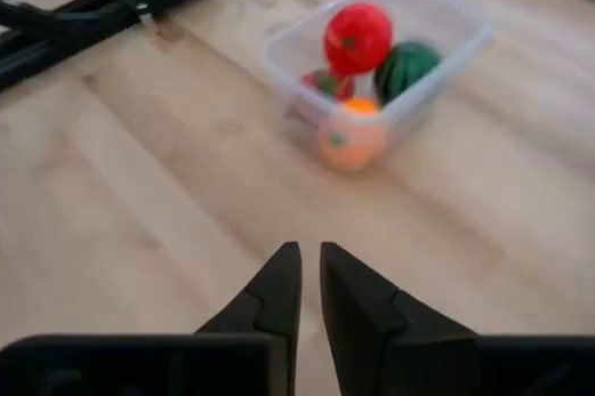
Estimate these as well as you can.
Cropping away the half of the image without the dark green melon, which half would be kept, left or right?
Answer: Right.
Which thirds line could the dark green melon reach without crossing the centre of the frame: right or left?
Answer: Right.
